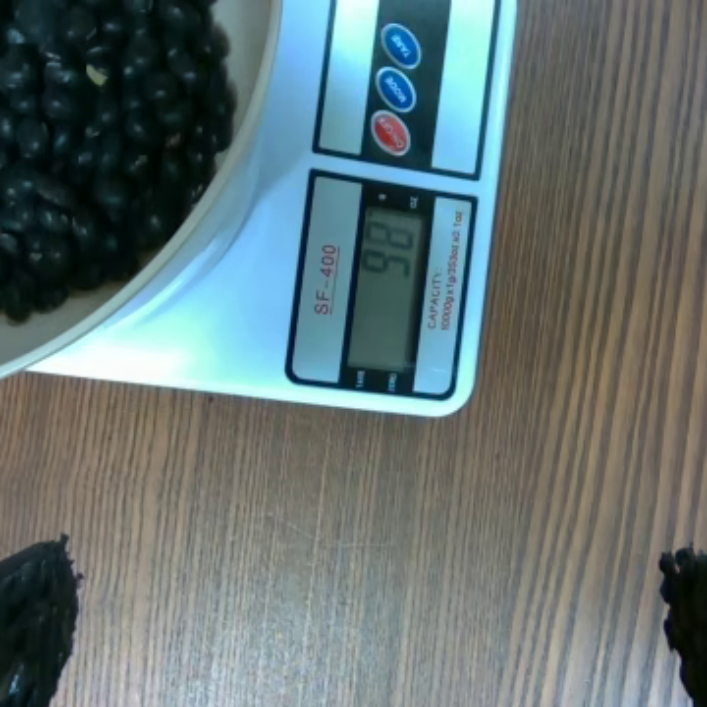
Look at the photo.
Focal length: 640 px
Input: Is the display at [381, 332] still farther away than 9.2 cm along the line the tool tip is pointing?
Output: Yes.
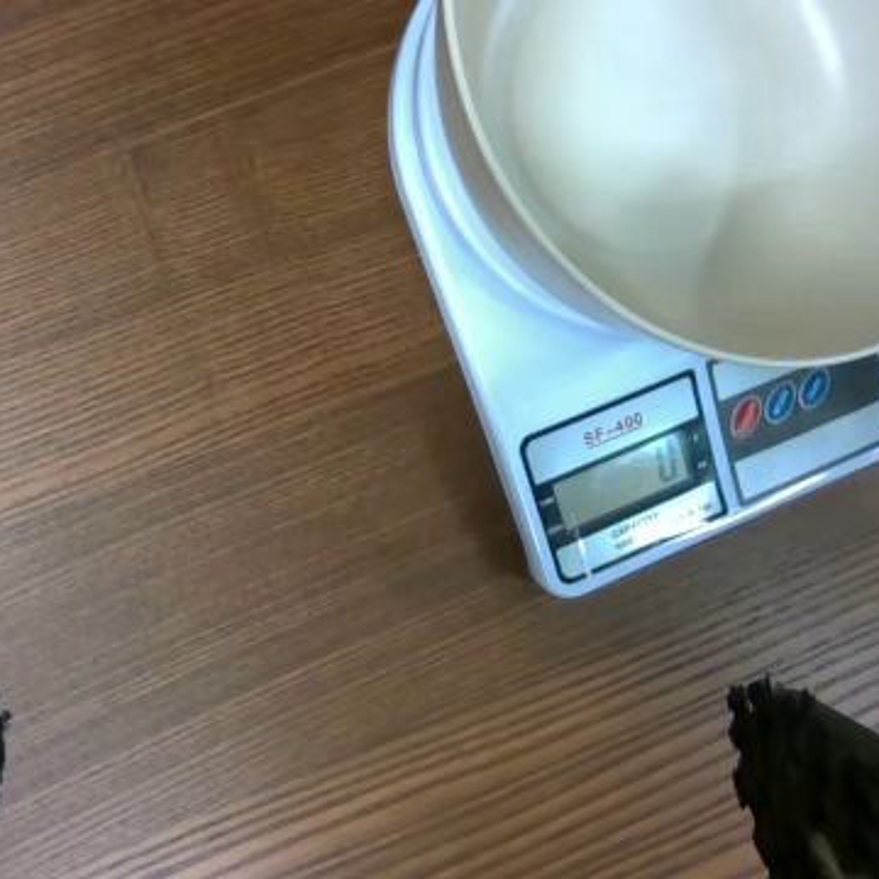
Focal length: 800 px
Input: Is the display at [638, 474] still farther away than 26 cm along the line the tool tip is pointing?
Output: No.
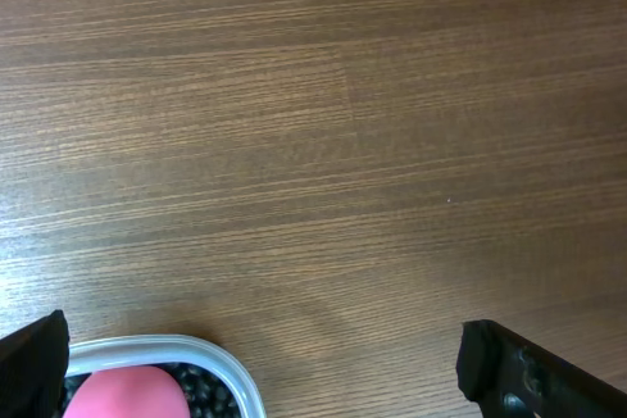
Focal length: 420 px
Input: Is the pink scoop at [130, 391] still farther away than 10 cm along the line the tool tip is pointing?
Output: No.
